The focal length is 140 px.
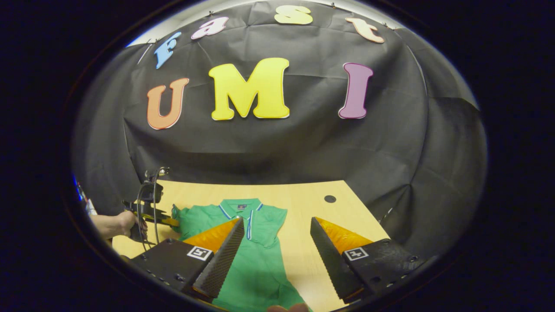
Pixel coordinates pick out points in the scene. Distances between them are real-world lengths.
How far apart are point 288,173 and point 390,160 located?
543mm

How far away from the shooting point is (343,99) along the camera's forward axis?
1.544 ft

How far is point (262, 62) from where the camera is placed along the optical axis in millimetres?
414

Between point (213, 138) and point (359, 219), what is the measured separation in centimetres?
69.7

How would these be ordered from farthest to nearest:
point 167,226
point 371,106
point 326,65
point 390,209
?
point 390,209 → point 371,106 → point 326,65 → point 167,226

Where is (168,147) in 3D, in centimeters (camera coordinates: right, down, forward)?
(-56.5, -13.3, 59.3)

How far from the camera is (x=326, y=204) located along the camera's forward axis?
505mm

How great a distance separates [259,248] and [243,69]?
0.710m

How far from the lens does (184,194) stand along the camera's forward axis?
550mm

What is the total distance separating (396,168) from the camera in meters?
0.536

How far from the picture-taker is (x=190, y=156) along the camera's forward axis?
2.044ft

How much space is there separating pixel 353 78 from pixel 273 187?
655 mm

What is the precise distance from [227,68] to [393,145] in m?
0.874

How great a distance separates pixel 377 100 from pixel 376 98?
15mm

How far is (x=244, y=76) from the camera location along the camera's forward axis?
0.453 m

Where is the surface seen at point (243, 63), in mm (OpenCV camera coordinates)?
(-130, -489, 420)

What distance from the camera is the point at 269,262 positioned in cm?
28.1

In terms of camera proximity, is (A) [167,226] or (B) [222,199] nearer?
(A) [167,226]

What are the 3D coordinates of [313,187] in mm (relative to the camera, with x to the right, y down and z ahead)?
(175, 94, 620)

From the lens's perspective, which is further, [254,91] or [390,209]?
[390,209]

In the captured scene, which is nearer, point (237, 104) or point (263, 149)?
point (237, 104)

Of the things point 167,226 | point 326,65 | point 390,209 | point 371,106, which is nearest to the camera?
point 167,226

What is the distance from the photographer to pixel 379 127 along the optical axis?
51.4 cm
